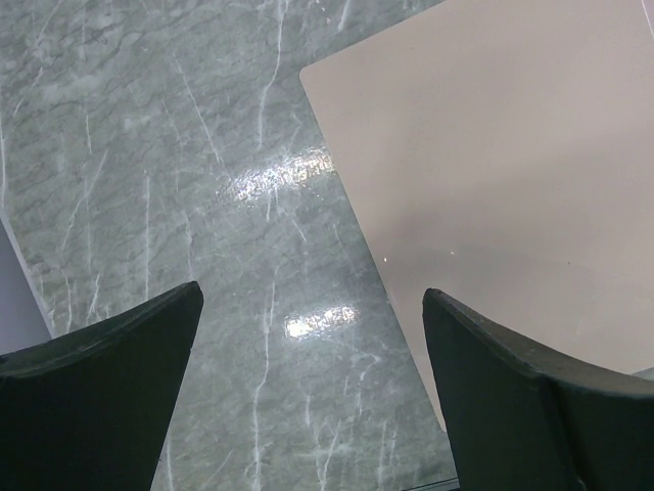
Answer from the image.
Out of the spot at column 114, row 335 and the spot at column 199, row 59, closest to the camera is the spot at column 114, row 335.
The distance between the camera and the spot at column 558, row 243 comes out to 294 millimeters.
In camera coordinates, the spot at column 362, row 261 has a depth of 310 millimeters.
